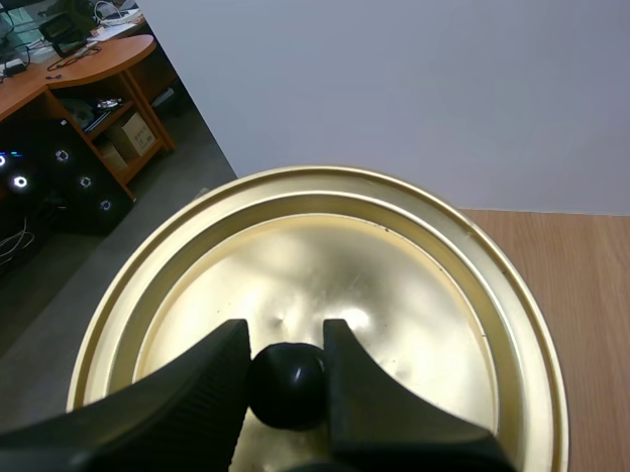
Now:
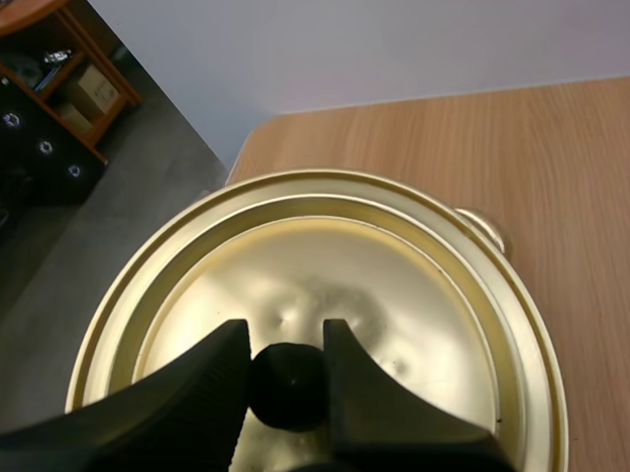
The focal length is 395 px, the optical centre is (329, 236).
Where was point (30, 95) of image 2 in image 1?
[81, 134]
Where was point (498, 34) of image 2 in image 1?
[495, 176]
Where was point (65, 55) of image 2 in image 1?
[115, 103]
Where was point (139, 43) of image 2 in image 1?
[227, 142]
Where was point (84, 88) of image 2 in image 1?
[126, 132]
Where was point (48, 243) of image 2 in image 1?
[70, 269]
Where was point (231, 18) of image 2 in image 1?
[303, 138]
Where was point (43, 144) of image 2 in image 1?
[84, 179]
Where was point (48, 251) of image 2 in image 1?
[69, 277]
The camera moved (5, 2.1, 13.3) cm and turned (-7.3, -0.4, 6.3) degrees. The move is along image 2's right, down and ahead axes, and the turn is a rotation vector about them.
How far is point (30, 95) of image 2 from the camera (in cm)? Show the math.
Match in image 1: (81, 134)
Lens distortion: small
Without the rotation = (81, 134) rotated by (7.3, 0.4, -6.3) degrees = (63, 108)
Shift in x = 63 - 30 = 33 px
Pixels from centre = 63 - 329 = -266 px
Depth = (focal length × move right - pixels from centre × move ahead) / shift = (395 × 5 - (-266) × 13.3) / 33 = (1975 - (-3537.8)) / 33 = 5512.8 / 33 = 167.1 cm
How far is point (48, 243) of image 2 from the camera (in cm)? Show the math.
Match in image 1: (70, 269)
Lens distortion: small
Without the rotation = (70, 269) rotated by (7.3, 0.4, -6.3) degrees = (78, 246)
Shift in x = 78 - 48 = 30 px
Pixels from centre = 78 - 329 = -251 px
Depth = (focal length × move right - pixels from centre × move ahead) / shift = (395 × 5 - (-251) × 13.3) / 30 = (1975 - (-3338.3)) / 30 = 5313.3 / 30 = 177.1 cm
